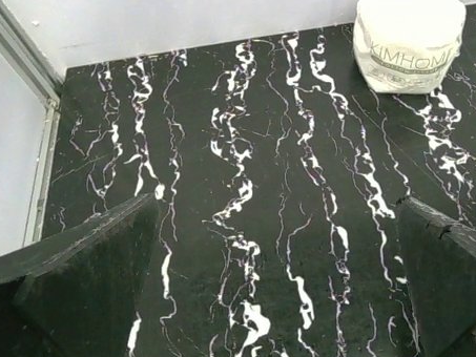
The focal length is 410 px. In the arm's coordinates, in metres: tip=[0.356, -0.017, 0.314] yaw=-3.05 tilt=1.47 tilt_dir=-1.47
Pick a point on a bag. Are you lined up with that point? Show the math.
Bag: pixel (409, 23)
Going straight down, the gripper lands at: (295, 348)
Offset right in the picture ≈ 0.143 m
Offset up in the picture ≈ 0.336 m
Picture right, in the arm's axes = (cos(yaw), sin(yaw)) = (cos(-3.05), sin(-3.05)) = (-0.996, -0.091)
Picture up, in the arm's axes = (-sin(yaw), cos(yaw)) = (0.091, -0.996)
Move = offset right × picture right + offset up × picture up = 0.143 × (-0.996, -0.091) + 0.336 × (0.091, -0.996) = (-0.112, -0.348) m
Goal = tip + move = (0.356, -0.017) + (-0.112, -0.348) = (0.244, -0.365) m
Length of the move = √((-0.112)² + (-0.348)²) = 0.366 m
Lined up (within 0.02 m)? 0.366 ≥ 0.02, so no
